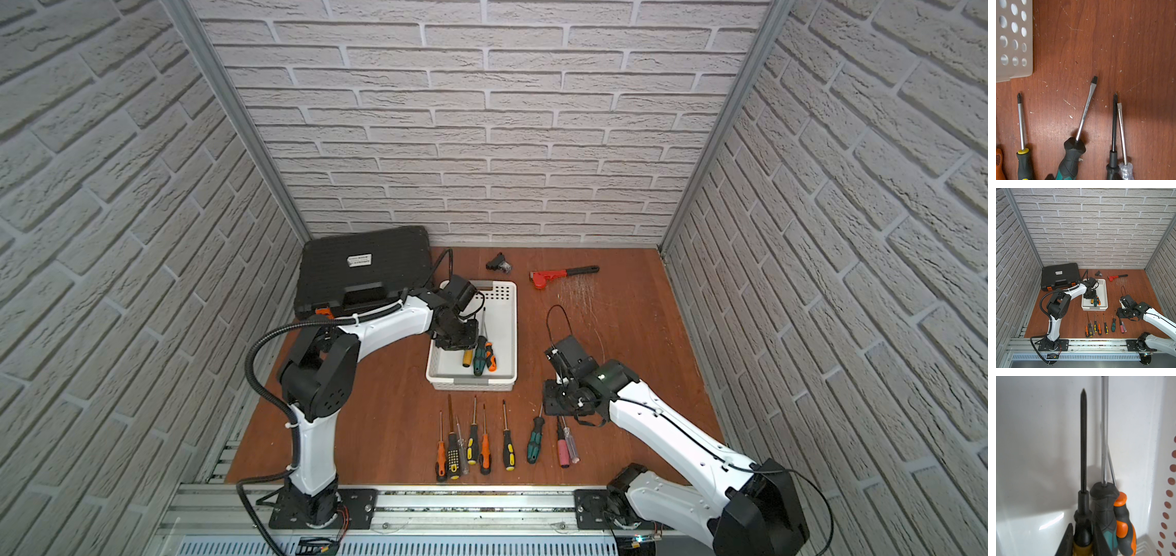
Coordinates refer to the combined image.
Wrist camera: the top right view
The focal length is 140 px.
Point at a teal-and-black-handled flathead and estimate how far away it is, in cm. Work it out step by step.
Pixel: (1067, 174)
Opposite edges: (1064, 143), (1085, 148)
Span in pixels = sqrt((1085 - 1064)^2 + (148 - 143)^2) = 22 px
True span ≈ 2.7 cm
Distance from the camera = focal length * true span / span in pixels = 140 * 2.7 / 22 = 17.2 cm
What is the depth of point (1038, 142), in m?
0.198
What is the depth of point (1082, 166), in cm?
18.9
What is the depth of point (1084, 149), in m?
0.169
